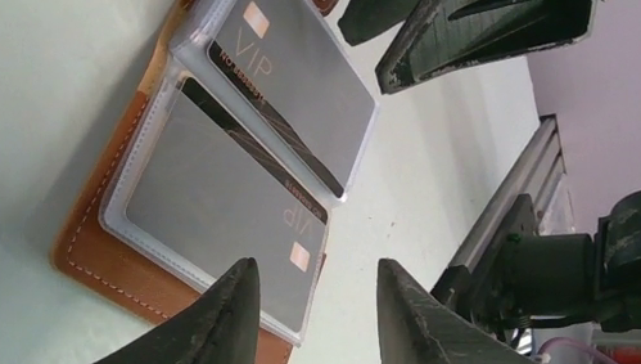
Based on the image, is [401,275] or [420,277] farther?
[420,277]

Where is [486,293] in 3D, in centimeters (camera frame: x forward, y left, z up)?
(38.3, -11.6, -7.8)

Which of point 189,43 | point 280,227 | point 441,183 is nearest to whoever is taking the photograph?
point 189,43

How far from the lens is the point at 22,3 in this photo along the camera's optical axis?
0.482 feet

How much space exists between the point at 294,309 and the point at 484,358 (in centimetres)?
12.9

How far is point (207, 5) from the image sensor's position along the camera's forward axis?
7.25 inches

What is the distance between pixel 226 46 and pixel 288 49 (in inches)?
1.24

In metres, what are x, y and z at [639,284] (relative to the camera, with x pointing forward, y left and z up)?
(0.353, -0.207, -0.067)

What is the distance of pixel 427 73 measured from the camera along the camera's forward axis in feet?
0.71

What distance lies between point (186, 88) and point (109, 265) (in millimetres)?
60

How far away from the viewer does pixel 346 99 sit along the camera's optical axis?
9.30 inches

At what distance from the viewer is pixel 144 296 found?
0.16m

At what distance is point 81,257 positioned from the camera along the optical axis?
0.14 m

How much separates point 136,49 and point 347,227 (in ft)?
0.43

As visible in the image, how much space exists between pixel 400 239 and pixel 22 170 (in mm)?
210

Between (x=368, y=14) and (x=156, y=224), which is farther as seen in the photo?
(x=368, y=14)

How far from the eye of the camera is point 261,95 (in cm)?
19.5

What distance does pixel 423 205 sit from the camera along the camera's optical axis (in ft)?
1.12

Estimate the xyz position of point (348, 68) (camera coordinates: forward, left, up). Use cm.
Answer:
(24.0, -1.2, 4.9)

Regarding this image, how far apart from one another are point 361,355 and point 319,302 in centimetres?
4.3

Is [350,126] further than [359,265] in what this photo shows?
No

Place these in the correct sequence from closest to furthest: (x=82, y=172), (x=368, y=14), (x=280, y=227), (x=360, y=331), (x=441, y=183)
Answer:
(x=82, y=172) < (x=280, y=227) < (x=368, y=14) < (x=360, y=331) < (x=441, y=183)

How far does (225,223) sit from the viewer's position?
180 millimetres
